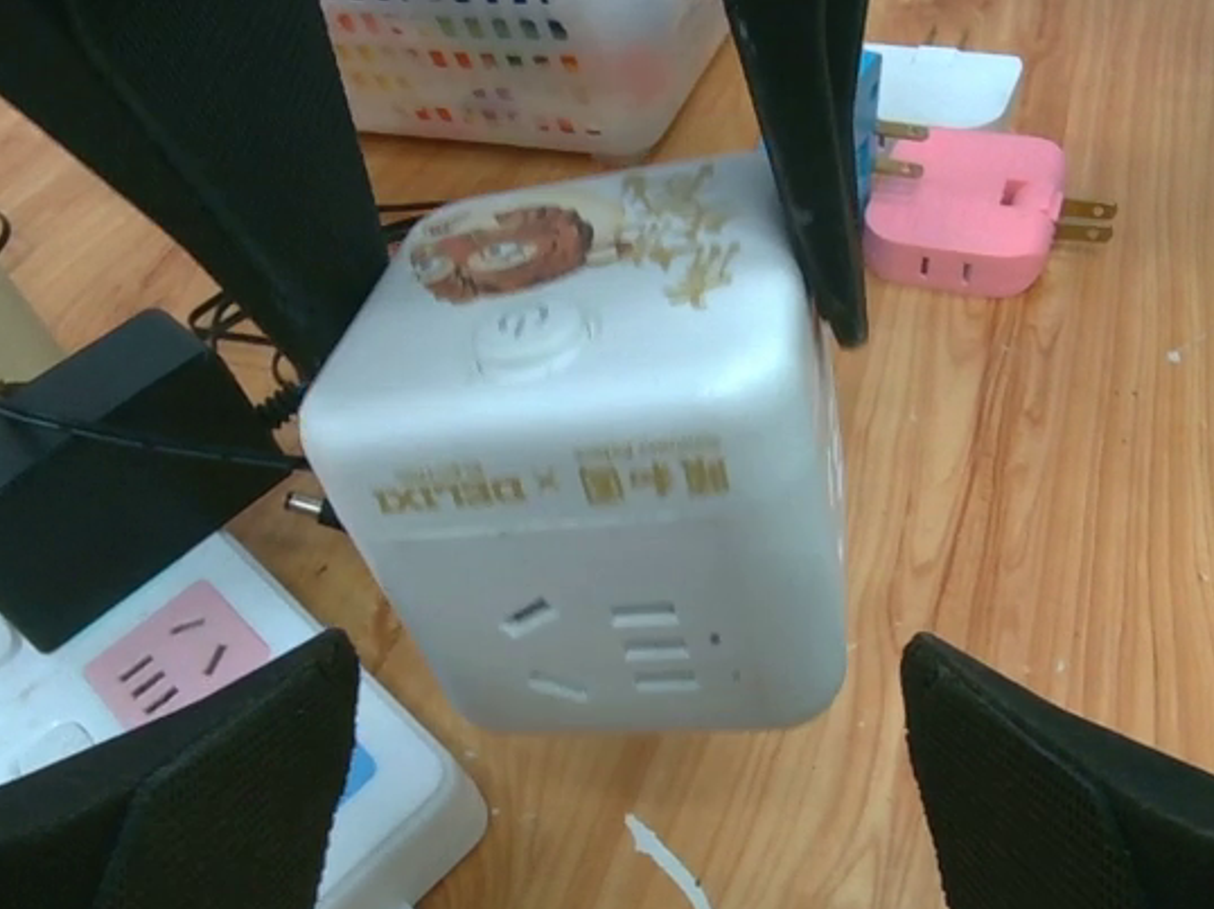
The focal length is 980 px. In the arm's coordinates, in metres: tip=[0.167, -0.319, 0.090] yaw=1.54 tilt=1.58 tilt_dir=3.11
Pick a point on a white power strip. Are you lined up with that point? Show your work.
White power strip: pixel (19, 707)
Spot straight below the gripper: (626, 645)
Error right in the image ~ -0.148 m
Error up in the image ~ 0.024 m (measured parallel to the ground, though from here the point appears below the landing spot)
Image right, in the arm's axes = (cos(yaw), sin(yaw)) = (cos(1.54), sin(1.54)) = (0.031, 1.000)
Image up, in the arm's axes = (-sin(yaw), cos(yaw)) = (-1.000, 0.031)
Move = error right * image right + error up * image up = -0.148 * (0.031, 1.000) + 0.024 * (-1.000, 0.031) = (-0.029, -0.147) m
New position = tip + move = (0.167, -0.319) + (-0.029, -0.147) = (0.138, -0.466) m
Length of the move = sqrt((-0.029)**2 + (-0.147)**2) = 0.150 m
Lined up (within 0.02 m)? 0.150 >= 0.02, so no
